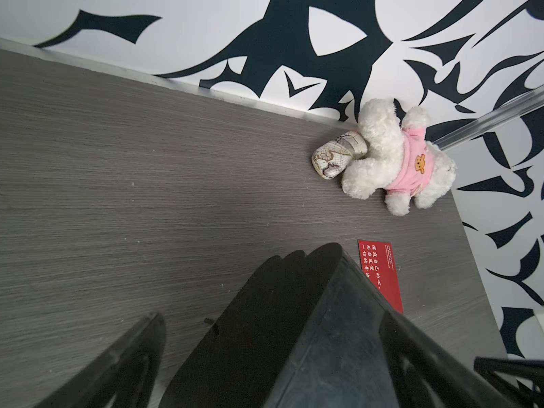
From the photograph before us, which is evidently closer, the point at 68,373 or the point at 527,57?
the point at 68,373

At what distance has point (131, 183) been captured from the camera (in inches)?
12.22

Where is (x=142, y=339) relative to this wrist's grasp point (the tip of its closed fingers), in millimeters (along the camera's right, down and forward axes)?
(-49, 2, -8)

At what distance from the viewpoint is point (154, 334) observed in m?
0.10

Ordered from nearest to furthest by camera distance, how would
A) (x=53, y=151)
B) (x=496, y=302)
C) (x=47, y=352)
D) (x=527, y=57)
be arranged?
(x=47, y=352)
(x=53, y=151)
(x=527, y=57)
(x=496, y=302)

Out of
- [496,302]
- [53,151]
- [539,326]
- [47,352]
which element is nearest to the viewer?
[47,352]

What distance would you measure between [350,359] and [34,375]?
295 mm

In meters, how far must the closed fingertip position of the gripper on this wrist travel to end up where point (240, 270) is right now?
0.26

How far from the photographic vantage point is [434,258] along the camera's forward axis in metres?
0.58

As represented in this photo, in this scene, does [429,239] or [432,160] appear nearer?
[432,160]

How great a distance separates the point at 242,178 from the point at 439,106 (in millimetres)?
580

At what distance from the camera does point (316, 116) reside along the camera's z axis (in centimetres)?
53.7

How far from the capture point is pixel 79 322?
24.7 centimetres

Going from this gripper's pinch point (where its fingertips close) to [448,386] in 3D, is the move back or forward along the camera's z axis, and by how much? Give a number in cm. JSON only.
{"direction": "back", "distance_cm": 3.6}

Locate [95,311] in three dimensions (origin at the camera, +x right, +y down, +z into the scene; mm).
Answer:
(-197, 112, 255)

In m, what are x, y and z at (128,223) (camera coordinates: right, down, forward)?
(-0.187, 0.023, 0.294)

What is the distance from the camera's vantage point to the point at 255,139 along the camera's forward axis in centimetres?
43.3

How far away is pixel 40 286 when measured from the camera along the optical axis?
241mm

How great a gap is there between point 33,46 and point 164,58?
170 mm

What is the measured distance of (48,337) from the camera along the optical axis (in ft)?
0.77

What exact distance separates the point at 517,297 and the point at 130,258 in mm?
923

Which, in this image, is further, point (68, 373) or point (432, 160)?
point (432, 160)

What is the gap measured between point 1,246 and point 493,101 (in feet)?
3.32

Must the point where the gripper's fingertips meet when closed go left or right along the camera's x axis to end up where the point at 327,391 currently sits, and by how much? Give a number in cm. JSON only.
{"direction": "right", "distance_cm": 3.9}

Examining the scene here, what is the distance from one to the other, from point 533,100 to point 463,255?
1.380ft

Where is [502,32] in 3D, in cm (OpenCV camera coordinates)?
(43.8, -30.6, 42.8)

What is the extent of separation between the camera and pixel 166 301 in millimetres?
288
